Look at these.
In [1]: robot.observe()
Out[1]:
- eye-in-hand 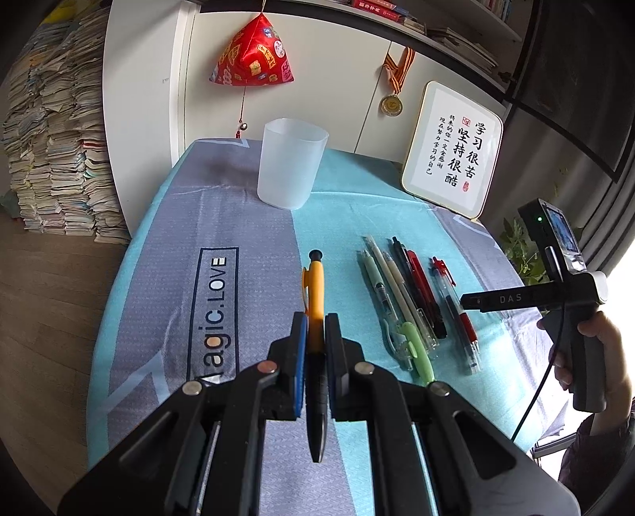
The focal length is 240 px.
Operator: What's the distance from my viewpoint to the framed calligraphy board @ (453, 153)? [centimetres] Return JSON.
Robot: {"value_cm": 38.0}
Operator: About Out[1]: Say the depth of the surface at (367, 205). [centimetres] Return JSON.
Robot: {"value_cm": 34.7}
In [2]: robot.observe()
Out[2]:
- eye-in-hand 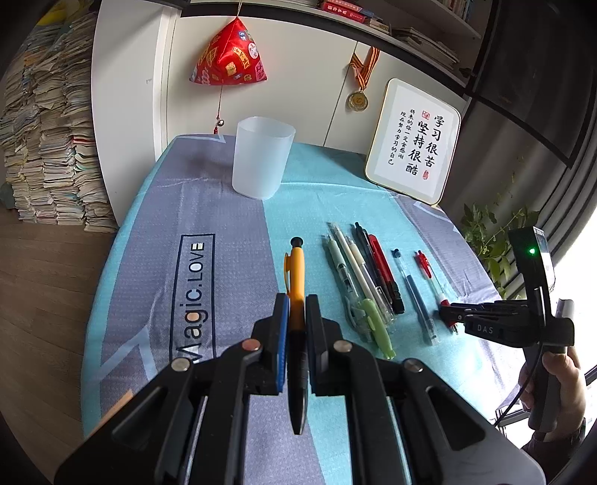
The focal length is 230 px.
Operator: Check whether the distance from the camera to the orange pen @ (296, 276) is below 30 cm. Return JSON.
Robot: {"value": true}
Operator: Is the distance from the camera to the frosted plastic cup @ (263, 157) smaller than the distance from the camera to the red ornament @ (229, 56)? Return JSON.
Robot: {"value": true}
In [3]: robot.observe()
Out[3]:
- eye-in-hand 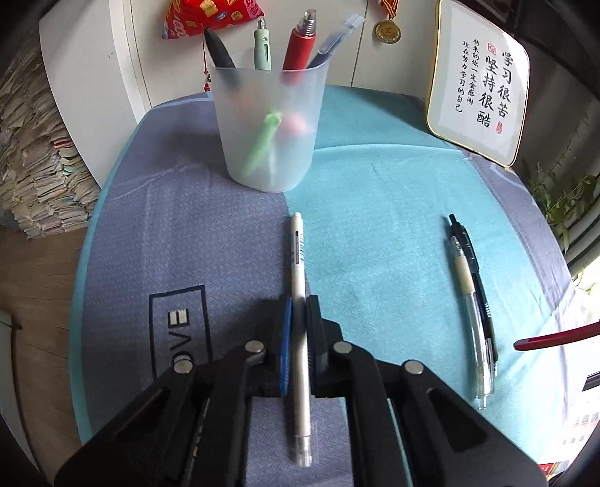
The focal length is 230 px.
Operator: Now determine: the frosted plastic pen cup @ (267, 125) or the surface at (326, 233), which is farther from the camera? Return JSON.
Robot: {"value": "surface at (326, 233)"}
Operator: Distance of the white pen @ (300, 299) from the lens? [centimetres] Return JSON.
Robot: {"value_cm": 12.4}
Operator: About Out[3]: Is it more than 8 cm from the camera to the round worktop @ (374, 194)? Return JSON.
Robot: {"value": true}
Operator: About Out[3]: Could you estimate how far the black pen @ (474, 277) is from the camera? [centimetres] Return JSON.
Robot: {"value_cm": 14.0}
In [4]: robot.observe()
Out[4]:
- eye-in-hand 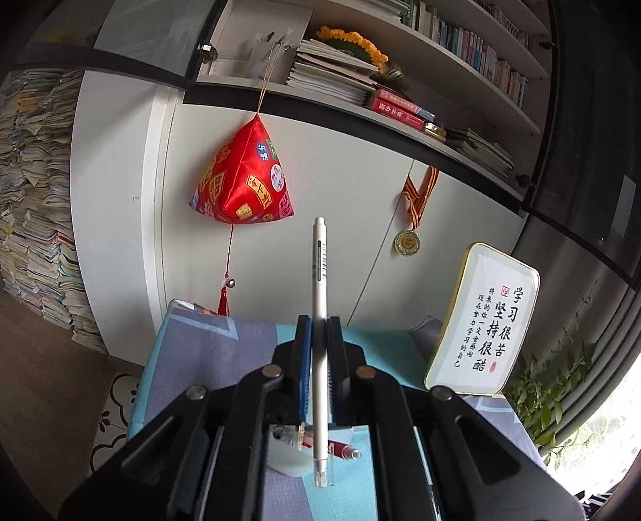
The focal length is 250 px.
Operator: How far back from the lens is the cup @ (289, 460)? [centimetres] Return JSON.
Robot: {"value_cm": 15.4}
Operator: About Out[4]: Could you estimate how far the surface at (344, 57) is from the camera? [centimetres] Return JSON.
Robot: {"value_cm": 39.7}
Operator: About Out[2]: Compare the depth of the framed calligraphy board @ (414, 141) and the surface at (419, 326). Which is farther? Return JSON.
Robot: {"value": "framed calligraphy board @ (414, 141)"}
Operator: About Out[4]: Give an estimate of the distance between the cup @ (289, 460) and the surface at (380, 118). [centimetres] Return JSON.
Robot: {"value_cm": 57.6}
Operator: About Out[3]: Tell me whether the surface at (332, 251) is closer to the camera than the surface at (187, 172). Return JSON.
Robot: {"value": true}
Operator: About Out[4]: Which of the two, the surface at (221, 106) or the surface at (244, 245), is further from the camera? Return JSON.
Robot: {"value": "surface at (244, 245)"}
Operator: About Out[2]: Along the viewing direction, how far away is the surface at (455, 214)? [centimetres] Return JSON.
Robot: {"value_cm": 81.0}
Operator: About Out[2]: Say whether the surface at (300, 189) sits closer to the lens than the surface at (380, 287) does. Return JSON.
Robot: {"value": false}
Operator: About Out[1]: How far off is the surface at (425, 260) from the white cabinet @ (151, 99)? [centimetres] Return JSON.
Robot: {"value_cm": 70.7}
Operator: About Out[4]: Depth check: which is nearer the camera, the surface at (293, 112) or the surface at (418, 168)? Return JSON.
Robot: {"value": "surface at (293, 112)"}
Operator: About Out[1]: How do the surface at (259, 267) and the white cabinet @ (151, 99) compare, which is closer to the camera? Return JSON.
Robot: {"value": "surface at (259, 267)"}
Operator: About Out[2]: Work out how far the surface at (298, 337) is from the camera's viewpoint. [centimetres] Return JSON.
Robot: {"value_cm": 10.0}
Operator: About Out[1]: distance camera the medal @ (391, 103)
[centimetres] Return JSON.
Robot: {"value_cm": 57.1}
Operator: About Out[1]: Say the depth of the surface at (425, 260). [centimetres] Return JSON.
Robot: {"value_cm": 29.5}
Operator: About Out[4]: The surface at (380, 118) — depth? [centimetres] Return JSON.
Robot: {"value_cm": 44.9}
